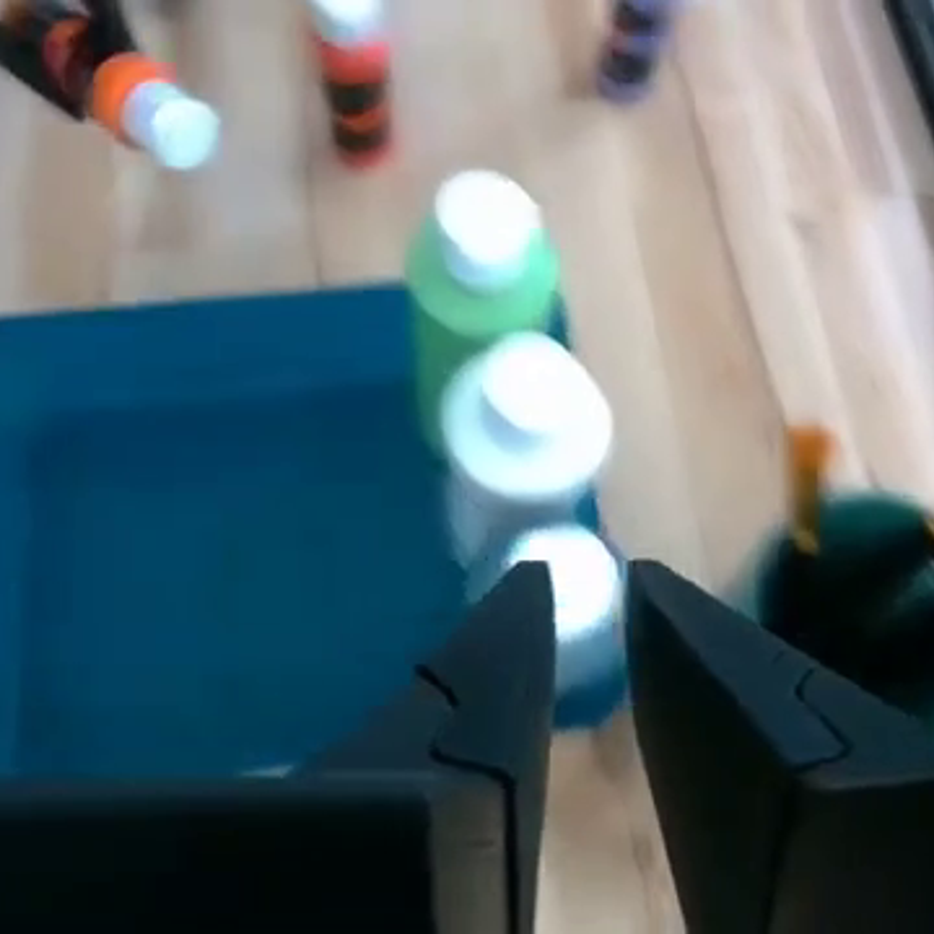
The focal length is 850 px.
**Question:** For a 2 cm opening, is the cap located at (486,208) narrow enough? Return a boolean.
**Answer:** False

**Question:** Can you tell me which is farther away, the blue tray or the cap located at (486,208)? Reply in plain English.
**Answer:** The farther one is the blue tray.

**Question:** Could you work out the distance between the cap located at (486,208) and the blue tray located at (180,587)? Reply in plain English.
**Answer:** Around 22.2 cm.

